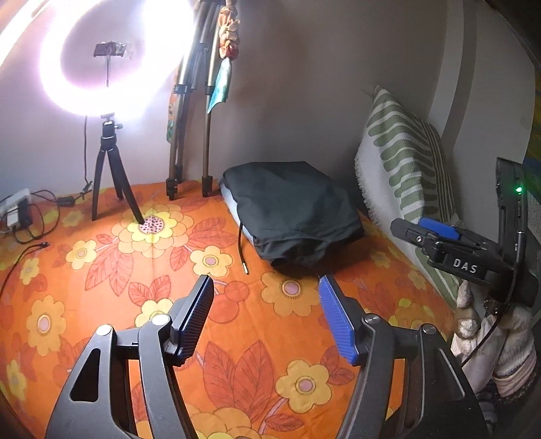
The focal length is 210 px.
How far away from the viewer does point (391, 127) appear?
531 millimetres

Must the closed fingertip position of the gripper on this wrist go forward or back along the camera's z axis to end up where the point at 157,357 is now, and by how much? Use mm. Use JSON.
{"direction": "back", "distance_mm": 79}

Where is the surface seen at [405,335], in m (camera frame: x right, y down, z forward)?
(0.057, 0.046, 0.062)

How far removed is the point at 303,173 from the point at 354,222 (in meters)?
0.17

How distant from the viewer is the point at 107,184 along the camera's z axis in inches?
16.60

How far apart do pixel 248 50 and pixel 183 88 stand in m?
0.20

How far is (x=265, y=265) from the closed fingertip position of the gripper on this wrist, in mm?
222

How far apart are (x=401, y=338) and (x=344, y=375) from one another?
0.726ft

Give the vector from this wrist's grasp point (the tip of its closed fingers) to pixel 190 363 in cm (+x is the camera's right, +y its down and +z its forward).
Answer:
(-8.9, 13.0, 6.2)

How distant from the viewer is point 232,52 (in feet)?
0.95

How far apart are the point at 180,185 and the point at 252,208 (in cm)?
25.0

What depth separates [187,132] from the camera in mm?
447

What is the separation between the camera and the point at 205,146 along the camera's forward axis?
16.12 inches

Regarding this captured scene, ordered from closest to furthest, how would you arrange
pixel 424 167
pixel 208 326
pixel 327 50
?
pixel 208 326
pixel 327 50
pixel 424 167

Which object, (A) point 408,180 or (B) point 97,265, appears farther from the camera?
(A) point 408,180

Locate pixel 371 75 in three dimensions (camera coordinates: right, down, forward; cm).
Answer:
(35.5, -50.4, 50.6)

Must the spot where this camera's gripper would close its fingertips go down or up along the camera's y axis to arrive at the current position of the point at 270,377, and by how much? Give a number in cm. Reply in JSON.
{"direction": "down", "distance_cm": 14.9}

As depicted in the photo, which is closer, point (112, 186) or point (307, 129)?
point (112, 186)

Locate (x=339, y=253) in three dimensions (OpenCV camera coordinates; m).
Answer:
(0.153, 0.063, 0.418)

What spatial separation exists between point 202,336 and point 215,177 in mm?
432

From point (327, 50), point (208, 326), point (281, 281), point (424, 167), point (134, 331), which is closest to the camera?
point (134, 331)

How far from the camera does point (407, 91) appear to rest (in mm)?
592

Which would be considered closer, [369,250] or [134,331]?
[134,331]

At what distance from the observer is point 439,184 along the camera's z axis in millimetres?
644

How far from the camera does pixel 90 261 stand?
0.26m

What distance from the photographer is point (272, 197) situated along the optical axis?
0.41 meters

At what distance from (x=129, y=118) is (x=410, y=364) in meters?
0.57
